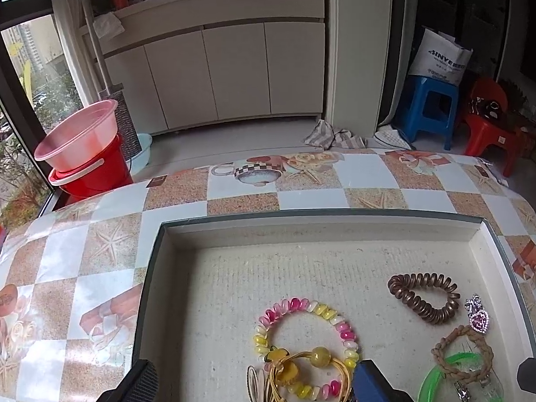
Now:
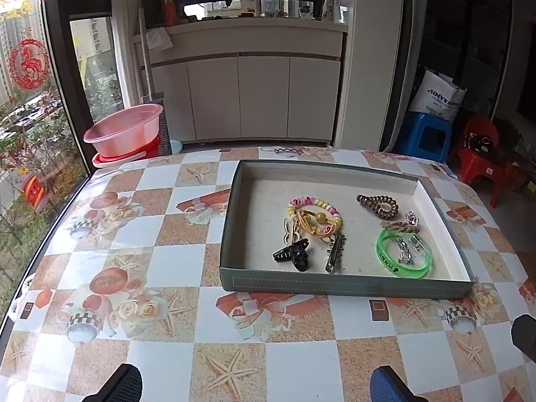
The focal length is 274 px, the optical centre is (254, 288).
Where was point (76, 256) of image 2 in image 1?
out of view
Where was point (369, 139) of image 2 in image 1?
[366, 112]
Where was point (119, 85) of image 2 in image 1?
[74, 83]
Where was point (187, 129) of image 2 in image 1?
[156, 119]
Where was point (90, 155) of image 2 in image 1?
[47, 171]
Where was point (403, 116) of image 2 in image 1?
[403, 82]
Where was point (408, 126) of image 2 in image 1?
[409, 91]
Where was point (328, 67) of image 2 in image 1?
[311, 30]
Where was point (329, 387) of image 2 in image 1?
out of view
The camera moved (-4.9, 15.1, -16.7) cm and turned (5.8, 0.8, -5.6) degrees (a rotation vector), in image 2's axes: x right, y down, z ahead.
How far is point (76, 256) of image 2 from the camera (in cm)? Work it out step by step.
Same point in image 1: out of view, so can't triangulate
Estimated depth ≈ 31.9 cm
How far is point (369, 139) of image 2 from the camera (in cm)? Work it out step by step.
Same point in image 1: (366, 112)
Lens distortion: too large to triangulate
Estimated depth ≈ 137.3 cm
